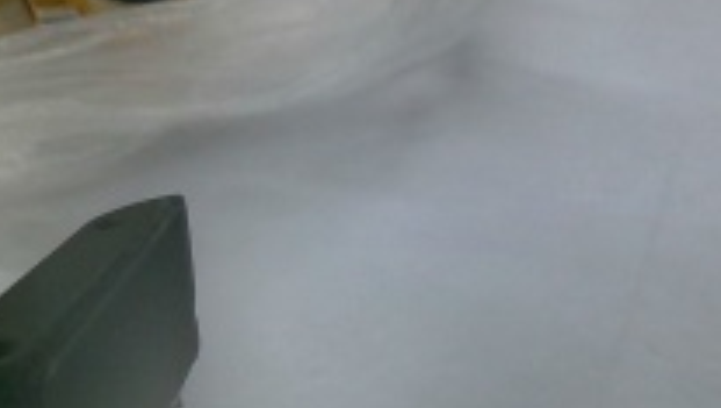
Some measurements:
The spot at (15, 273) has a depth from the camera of twenty-four centimetres.
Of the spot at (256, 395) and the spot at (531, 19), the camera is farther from the spot at (531, 19).
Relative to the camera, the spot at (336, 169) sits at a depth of twenty-five centimetres.
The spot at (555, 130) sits twenty-four centimetres from the camera.
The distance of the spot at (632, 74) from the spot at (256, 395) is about sixteen centimetres.
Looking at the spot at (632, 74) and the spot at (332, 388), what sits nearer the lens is the spot at (332, 388).
